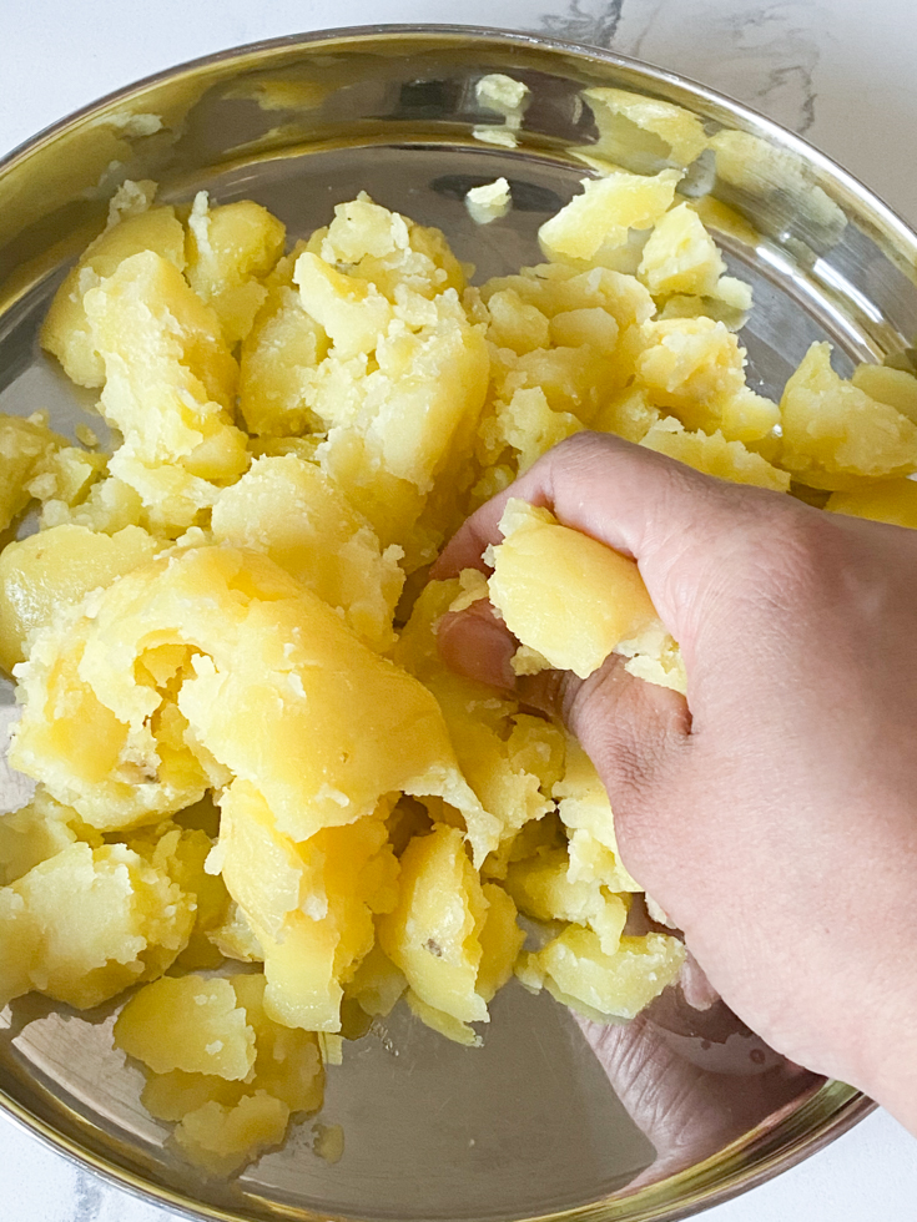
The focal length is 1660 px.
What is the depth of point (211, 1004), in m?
0.41
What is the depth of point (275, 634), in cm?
38.1
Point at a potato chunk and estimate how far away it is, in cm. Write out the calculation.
Position in the image: (227, 703)
Edges: (25, 677), (444, 730)
Apparent span = √((444 − 25)² + (730 − 677)²) = 422 px
Actual span ≈ 10.0 cm
Distance from the camera = focal length × actual span ÷ apparent span = 1660 × 10.0 ÷ 422 = 39.3 cm
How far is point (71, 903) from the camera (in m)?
0.41
